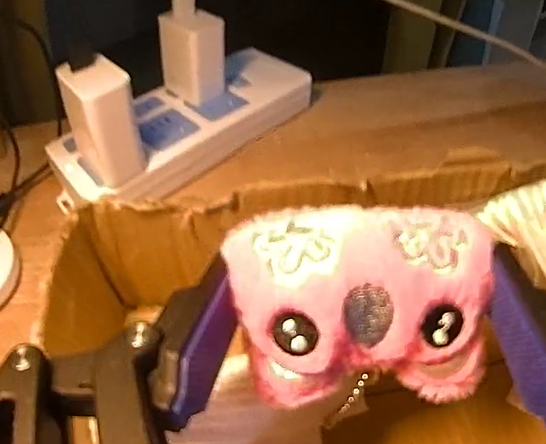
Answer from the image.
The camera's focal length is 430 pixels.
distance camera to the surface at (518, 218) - 14 cm.
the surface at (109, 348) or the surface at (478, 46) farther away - The surface at (478, 46).
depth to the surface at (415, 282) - 10 cm.
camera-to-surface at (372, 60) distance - 89 cm.
